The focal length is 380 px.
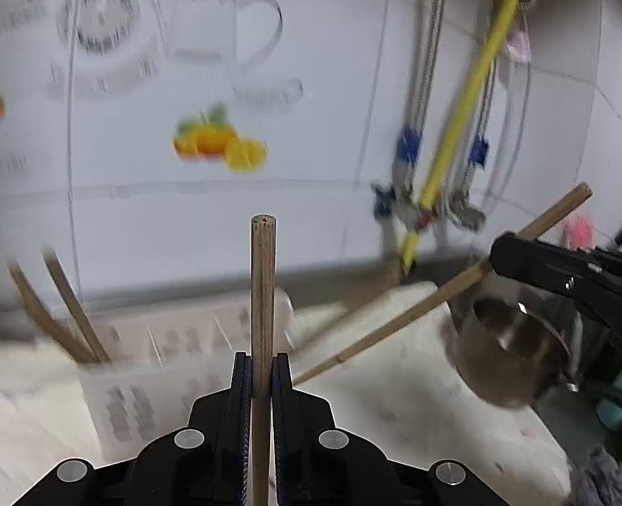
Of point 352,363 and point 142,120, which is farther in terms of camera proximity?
point 352,363

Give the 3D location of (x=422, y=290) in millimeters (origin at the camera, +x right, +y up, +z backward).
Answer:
(182, -59, -597)

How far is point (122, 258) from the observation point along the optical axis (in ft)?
1.145

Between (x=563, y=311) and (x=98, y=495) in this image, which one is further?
(x=563, y=311)

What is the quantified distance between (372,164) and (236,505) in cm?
44.9

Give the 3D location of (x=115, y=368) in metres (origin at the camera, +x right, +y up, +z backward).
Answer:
(-0.135, -0.081, -0.231)

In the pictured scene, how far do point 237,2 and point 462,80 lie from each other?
1.149ft

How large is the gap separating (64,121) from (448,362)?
22.70 inches

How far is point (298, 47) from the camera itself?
349mm

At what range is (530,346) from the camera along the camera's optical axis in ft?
1.790

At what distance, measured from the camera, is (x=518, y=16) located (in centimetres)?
45.3

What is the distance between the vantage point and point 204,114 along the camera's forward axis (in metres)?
0.331

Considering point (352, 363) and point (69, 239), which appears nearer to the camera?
point (69, 239)

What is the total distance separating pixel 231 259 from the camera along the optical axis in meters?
0.423

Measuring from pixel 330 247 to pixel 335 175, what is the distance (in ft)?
0.319

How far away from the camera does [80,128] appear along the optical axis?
0.895 ft

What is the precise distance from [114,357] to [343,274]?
12.00 inches

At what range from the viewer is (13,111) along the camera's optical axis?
23.0 centimetres

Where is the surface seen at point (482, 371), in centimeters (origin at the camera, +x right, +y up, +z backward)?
(23.8, -15.7, -46.5)

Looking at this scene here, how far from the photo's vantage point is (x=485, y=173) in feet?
2.022

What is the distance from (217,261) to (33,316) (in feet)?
0.843

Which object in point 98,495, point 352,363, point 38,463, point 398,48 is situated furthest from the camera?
point 352,363

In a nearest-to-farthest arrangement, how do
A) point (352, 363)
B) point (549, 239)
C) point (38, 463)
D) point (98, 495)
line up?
point (98, 495), point (38, 463), point (352, 363), point (549, 239)
